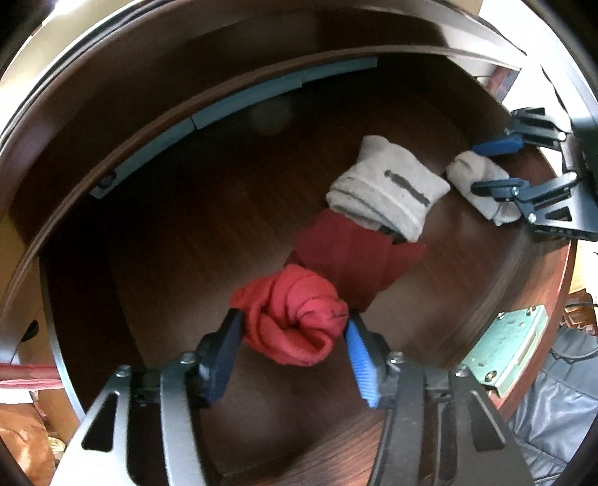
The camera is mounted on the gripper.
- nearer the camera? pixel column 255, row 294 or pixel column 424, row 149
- pixel column 255, row 294
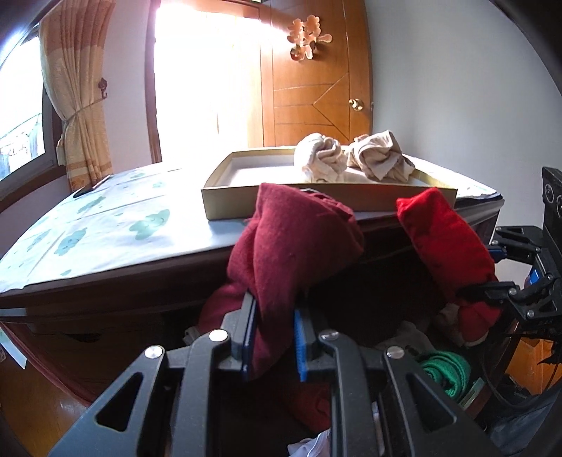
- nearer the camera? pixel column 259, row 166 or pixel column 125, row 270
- pixel column 125, row 270
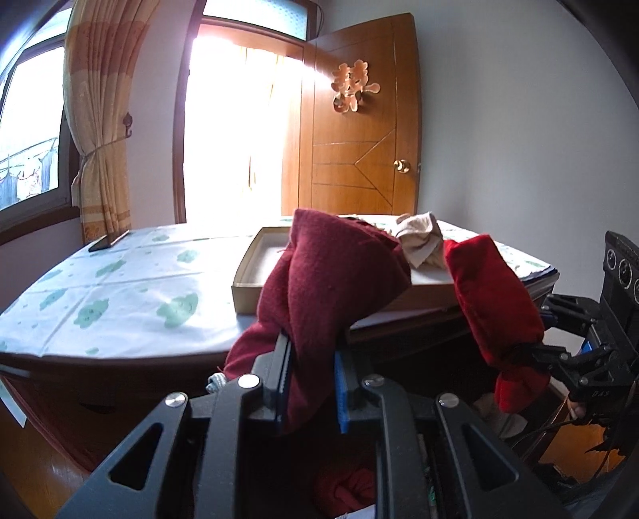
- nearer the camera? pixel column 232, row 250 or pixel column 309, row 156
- pixel column 232, row 250
